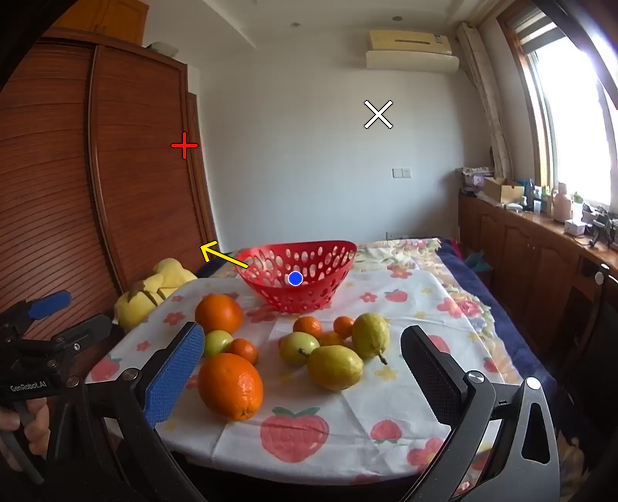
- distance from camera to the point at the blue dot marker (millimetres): 572
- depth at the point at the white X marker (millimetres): 1795
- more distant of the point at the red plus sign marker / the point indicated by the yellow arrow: point indicated by the yellow arrow
